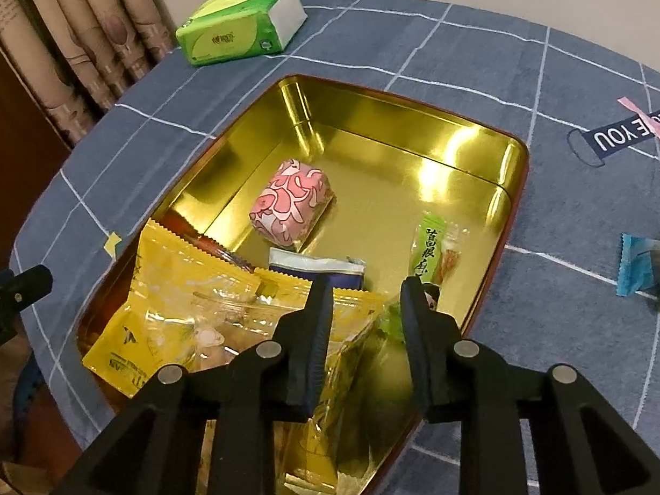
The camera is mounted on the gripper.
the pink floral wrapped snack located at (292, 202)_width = 3.8 cm
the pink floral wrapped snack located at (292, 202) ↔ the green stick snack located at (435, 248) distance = 8.5 cm
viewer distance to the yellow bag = 13.7 cm
